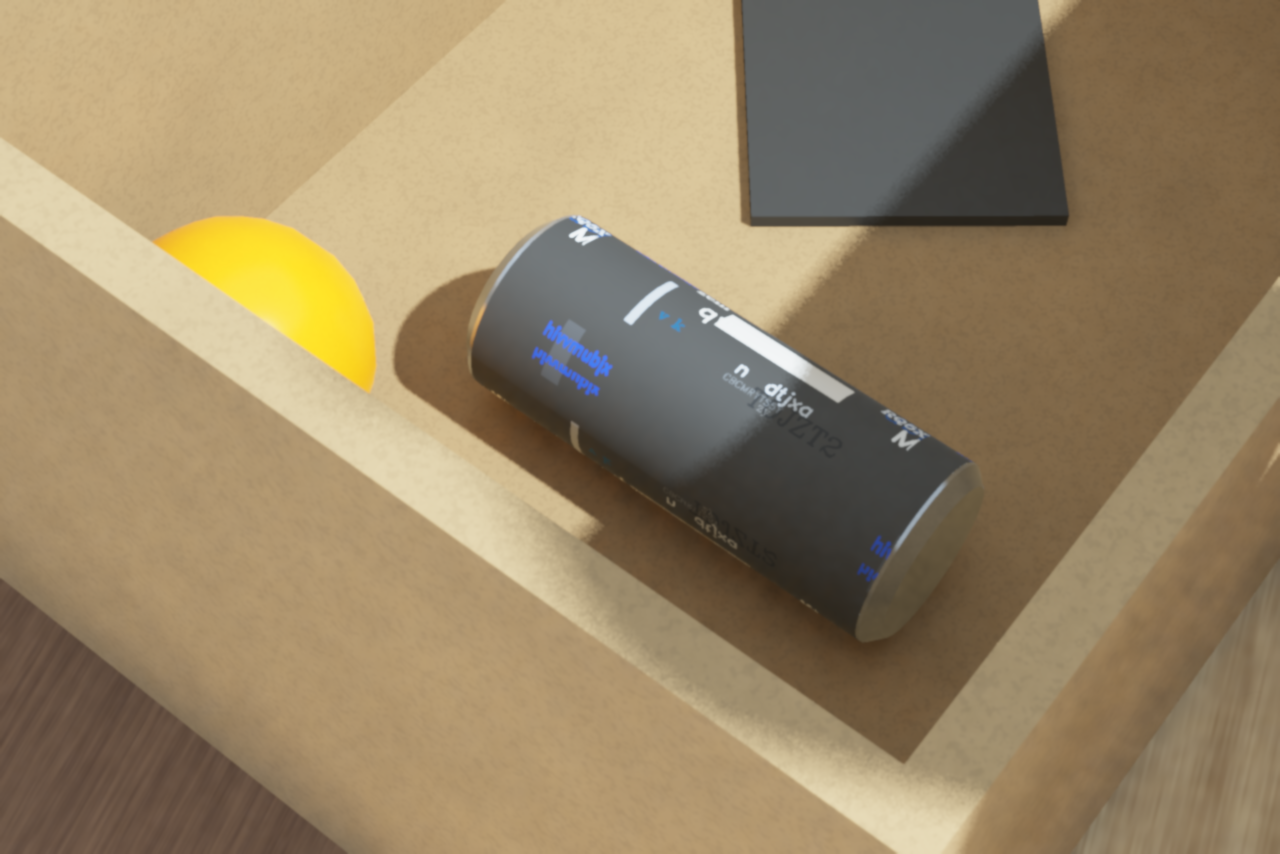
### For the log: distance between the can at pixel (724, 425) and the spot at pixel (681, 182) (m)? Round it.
roughly 0.13 m

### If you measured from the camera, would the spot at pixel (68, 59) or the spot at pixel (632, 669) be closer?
the spot at pixel (632, 669)

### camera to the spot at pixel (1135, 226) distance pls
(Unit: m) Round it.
roughly 0.62 m

